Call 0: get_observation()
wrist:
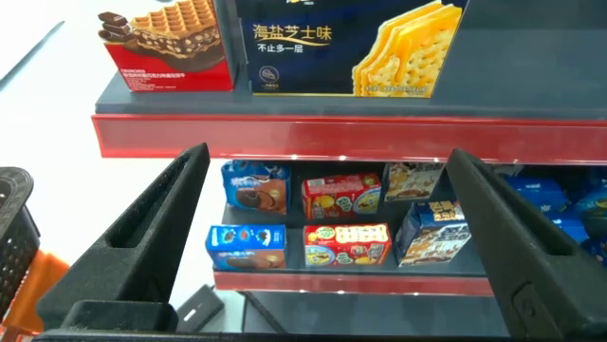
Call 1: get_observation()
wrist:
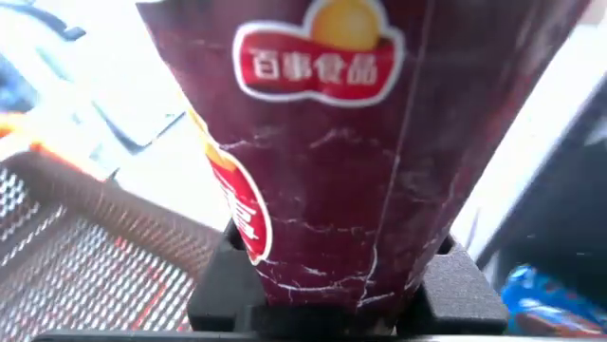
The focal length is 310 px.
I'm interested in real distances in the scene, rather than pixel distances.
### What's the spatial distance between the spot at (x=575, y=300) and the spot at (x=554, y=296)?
approximately 26 mm

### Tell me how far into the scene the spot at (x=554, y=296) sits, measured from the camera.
approximately 451 mm

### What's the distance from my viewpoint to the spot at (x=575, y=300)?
approximately 446 mm

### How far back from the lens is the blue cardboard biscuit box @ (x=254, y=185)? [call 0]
approximately 564 mm

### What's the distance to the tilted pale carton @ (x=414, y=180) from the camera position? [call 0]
approximately 572 mm

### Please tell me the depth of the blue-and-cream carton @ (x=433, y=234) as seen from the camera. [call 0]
approximately 461 mm

